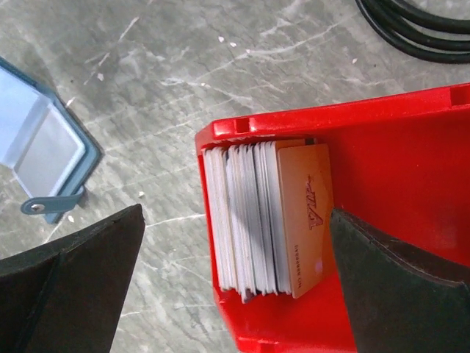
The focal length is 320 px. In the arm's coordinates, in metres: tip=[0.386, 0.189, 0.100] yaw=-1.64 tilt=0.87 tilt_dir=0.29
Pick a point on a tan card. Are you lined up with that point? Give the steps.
Tan card: at (304, 213)
Spot straight below the gripper: (258, 204)
Error right in the picture ≈ 0.023 m
Error up in the picture ≈ -0.006 m
Picture right, in the arm's axes = (cos(yaw), sin(yaw)) = (cos(-1.64), sin(-1.64)) = (-0.069, -0.998)
Picture up, in the arm's axes = (-sin(yaw), cos(yaw)) = (0.998, -0.069)
Move = error right × picture right + error up × picture up = 0.023 × (-0.069, -0.998) + (-0.006) × (0.998, -0.069) = (-0.008, -0.023) m
Target = tip + move = (0.386, 0.189) + (-0.008, -0.023) = (0.378, 0.166) m
Distance to move = √((-0.008)² + (-0.023)²) = 0.024 m
Lined up (within 0.02 m)? 0.024 ≥ 0.02, so no
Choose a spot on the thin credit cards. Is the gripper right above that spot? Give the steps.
Thin credit cards: at (249, 217)
Spot straight below the gripper: (258, 204)
Error right in the picture ≈ -0.006 m
Error up in the picture ≈ -0.007 m
Picture right, in the arm's axes = (cos(yaw), sin(yaw)) = (cos(-1.64), sin(-1.64)) = (-0.069, -0.998)
Picture up, in the arm's axes = (-sin(yaw), cos(yaw)) = (0.998, -0.069)
Move = error right × picture right + error up × picture up = -0.006 × (-0.069, -0.998) + (-0.007) × (0.998, -0.069) = (-0.007, 0.006) m
Target = tip + move = (0.386, 0.189) + (-0.007, 0.006) = (0.379, 0.195) m
Distance to move = √((-0.007)² + 0.006²) = 0.009 m
Lined up (within 0.02 m)? 0.009 < 0.02, so yes
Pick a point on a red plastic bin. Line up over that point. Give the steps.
Red plastic bin: at (436, 169)
Spot straight below the gripper: (258, 204)
Error right in the picture ≈ 0.094 m
Error up in the picture ≈ 0.019 m
Picture right, in the arm's axes = (cos(yaw), sin(yaw)) = (cos(-1.64), sin(-1.64)) = (-0.069, -0.998)
Picture up, in the arm's axes = (-sin(yaw), cos(yaw)) = (0.998, -0.069)
Move = error right × picture right + error up × picture up = 0.094 × (-0.069, -0.998) + 0.019 × (0.998, -0.069) = (0.012, -0.095) m
Target = tip + move = (0.386, 0.189) + (0.012, -0.095) = (0.398, 0.094) m
Distance to move = √(0.012² + (-0.095)²) = 0.096 m
Lined up before moving (within 0.02 m)? 0.096 ≥ 0.02, so no
